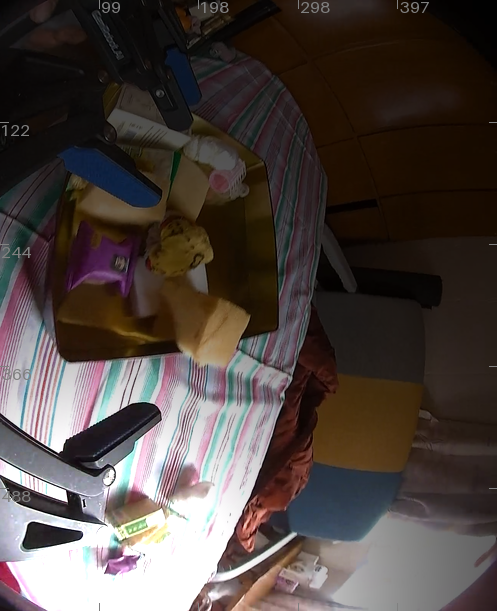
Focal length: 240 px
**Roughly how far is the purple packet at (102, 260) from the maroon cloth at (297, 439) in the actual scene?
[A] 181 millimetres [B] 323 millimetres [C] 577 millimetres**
[C] 577 millimetres

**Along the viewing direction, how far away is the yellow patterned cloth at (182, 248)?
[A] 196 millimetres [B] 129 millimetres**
[A] 196 millimetres

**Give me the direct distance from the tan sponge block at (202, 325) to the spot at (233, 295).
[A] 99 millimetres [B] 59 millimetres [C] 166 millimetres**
[C] 166 millimetres

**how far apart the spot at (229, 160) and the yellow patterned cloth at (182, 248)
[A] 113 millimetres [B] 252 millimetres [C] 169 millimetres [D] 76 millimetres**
[C] 169 millimetres

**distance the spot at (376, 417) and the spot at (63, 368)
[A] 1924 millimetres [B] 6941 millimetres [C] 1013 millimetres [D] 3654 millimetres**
[C] 1013 millimetres

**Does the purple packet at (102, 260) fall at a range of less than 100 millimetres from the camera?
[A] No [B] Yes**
[A] No

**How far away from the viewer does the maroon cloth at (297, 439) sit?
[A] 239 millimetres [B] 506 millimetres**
[B] 506 millimetres

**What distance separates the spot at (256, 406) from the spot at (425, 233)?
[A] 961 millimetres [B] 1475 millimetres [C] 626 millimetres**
[B] 1475 millimetres

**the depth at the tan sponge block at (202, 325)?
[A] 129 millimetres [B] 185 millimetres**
[B] 185 millimetres

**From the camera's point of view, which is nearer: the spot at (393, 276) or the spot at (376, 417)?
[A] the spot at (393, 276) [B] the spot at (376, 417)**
[B] the spot at (376, 417)

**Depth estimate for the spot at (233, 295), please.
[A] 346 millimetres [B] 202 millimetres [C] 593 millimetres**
[A] 346 millimetres

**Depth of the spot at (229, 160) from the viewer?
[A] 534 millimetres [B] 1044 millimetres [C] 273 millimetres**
[C] 273 millimetres

